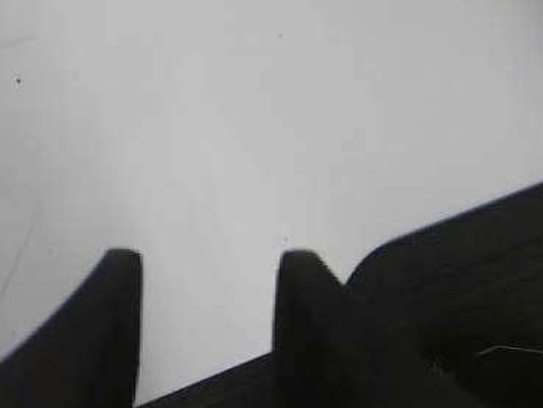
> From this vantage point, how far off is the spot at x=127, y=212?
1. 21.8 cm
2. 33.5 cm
2
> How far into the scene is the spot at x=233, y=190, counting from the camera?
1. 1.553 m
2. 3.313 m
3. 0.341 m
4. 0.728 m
3
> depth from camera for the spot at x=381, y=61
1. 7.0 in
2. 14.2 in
2
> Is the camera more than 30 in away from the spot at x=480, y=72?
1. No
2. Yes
1
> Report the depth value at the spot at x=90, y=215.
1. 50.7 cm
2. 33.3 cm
2
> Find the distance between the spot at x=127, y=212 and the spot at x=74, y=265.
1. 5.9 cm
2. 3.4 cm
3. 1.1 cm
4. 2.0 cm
2
